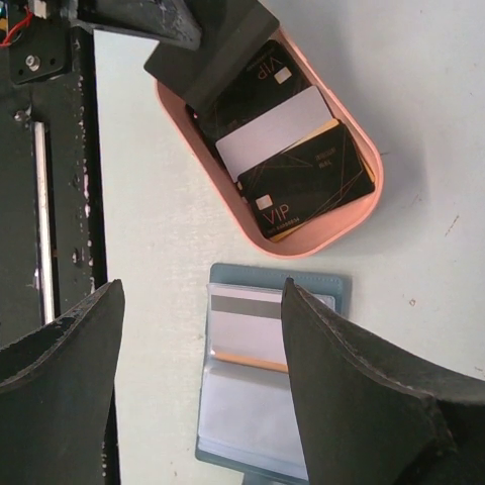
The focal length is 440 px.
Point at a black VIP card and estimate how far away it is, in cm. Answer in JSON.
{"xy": [310, 179], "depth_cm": 31.5}
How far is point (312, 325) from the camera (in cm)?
10.5
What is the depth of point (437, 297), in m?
0.291
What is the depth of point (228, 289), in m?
0.331
